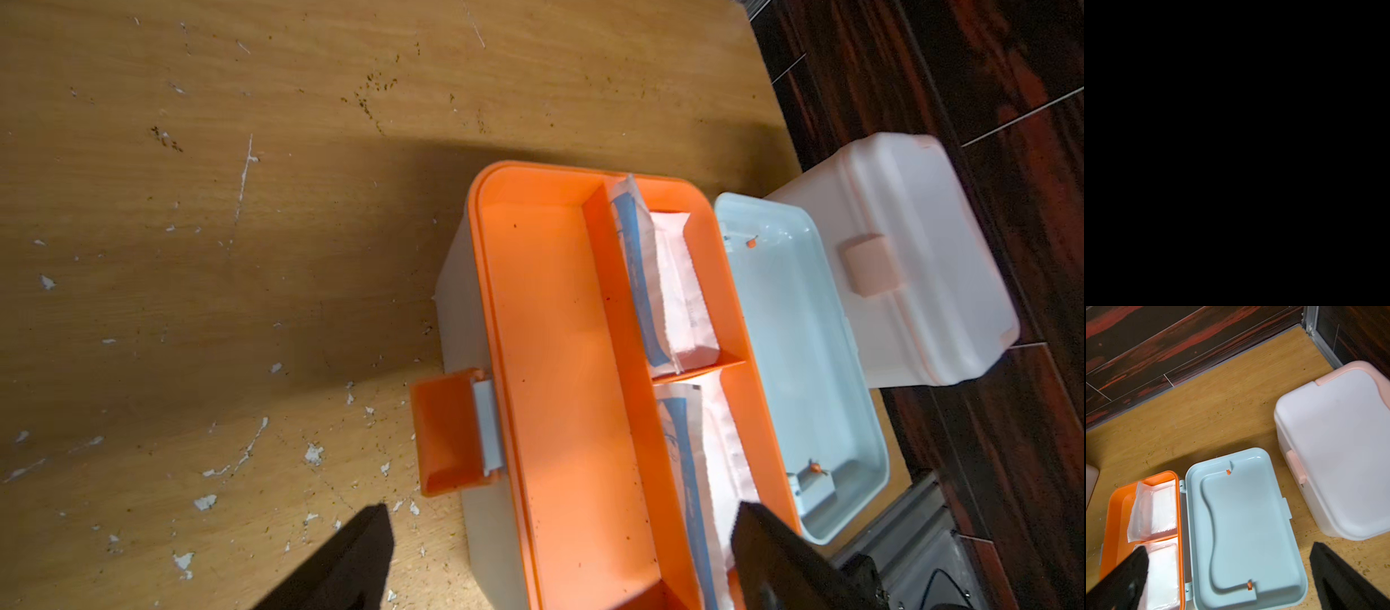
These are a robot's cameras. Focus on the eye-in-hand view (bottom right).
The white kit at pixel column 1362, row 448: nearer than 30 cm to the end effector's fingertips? yes
